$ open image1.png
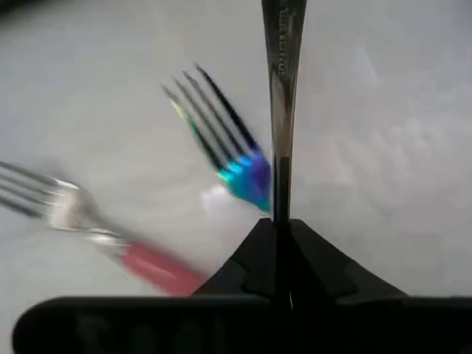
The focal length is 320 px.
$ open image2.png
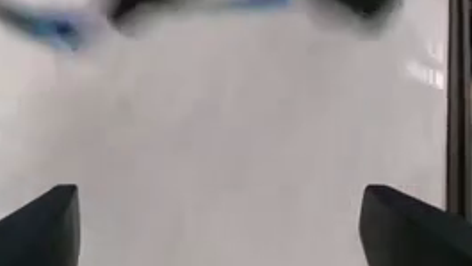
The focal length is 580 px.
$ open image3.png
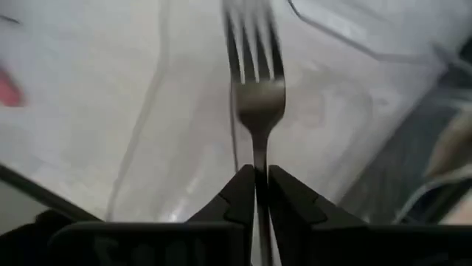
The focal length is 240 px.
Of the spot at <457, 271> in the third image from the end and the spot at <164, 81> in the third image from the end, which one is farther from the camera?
The spot at <164, 81> in the third image from the end.
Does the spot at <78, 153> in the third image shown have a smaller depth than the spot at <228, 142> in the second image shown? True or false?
True.
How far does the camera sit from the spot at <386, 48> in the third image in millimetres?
177 millimeters.
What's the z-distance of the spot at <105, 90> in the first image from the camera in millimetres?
186 millimeters.
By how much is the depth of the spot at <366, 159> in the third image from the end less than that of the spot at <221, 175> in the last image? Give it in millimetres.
92 millimeters.
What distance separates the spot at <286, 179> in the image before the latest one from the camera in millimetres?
414 millimeters.
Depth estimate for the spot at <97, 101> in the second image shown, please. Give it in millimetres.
380 millimeters.
